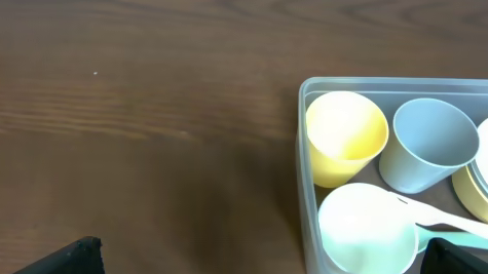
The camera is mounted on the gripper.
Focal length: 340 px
- How far are the tips of the gripper jaws from the yellow cup seen at (345, 118) in mm?
- 266 mm
